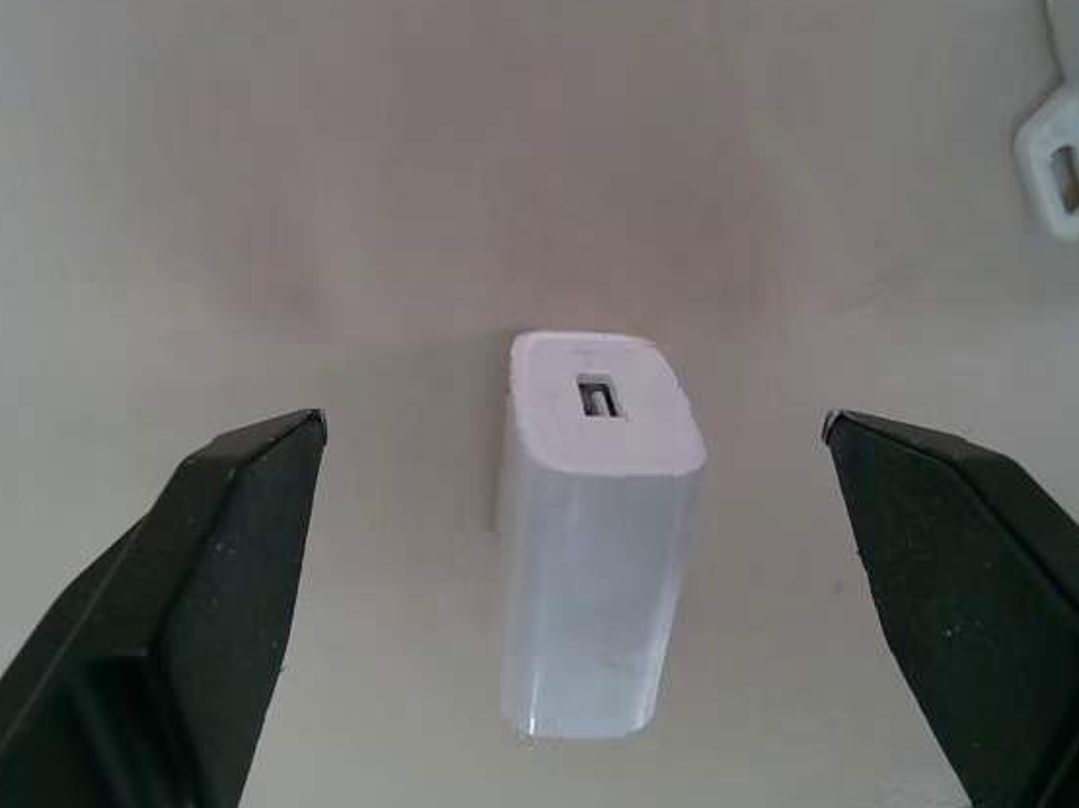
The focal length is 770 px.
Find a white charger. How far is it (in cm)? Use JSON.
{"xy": [593, 550], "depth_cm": 9.2}
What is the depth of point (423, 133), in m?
0.103
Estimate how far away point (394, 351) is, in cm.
11.9
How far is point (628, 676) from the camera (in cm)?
10.3
